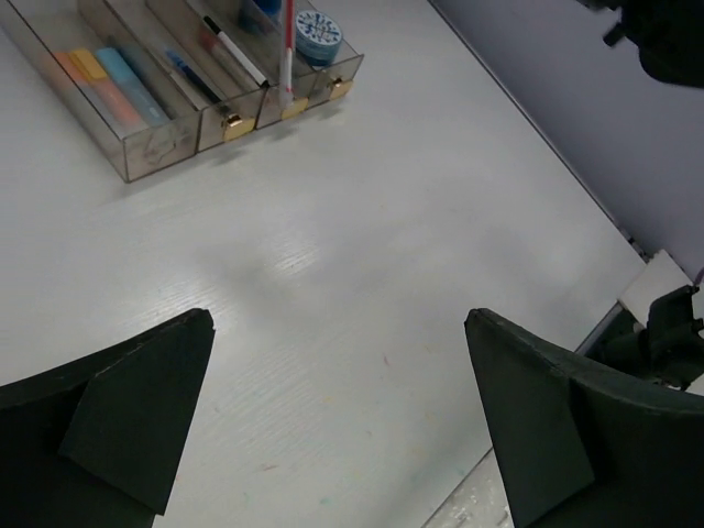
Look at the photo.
How far back is the spot at (x=633, y=260) relative to the spot at (x=76, y=177), as seen by the camera? In mm, please. Return JSON. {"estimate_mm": 293}
Which one is farther, camera-wise: the spot at (x=639, y=449) or the spot at (x=30, y=152)? Return JSON. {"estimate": "spot at (x=30, y=152)"}
What's the range from the camera to the spot at (x=458, y=360)? In mm, please. Return JSON. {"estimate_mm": 476}
For the spot at (x=342, y=288) and the spot at (x=277, y=398), which is farther from the camera? Return JSON. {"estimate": "spot at (x=342, y=288)"}
How far do you reckon the spot at (x=277, y=398) is from the spot at (x=458, y=360)? In mm, please. Return JSON. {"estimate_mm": 206}
Could you work out the distance between the spot at (x=633, y=260) and the spot at (x=342, y=288)? In mm, please. Return JSON. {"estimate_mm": 519}
What distance is there between the spot at (x=76, y=177) and the spot at (x=639, y=449)? In mm, please. Return JSON. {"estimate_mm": 463}
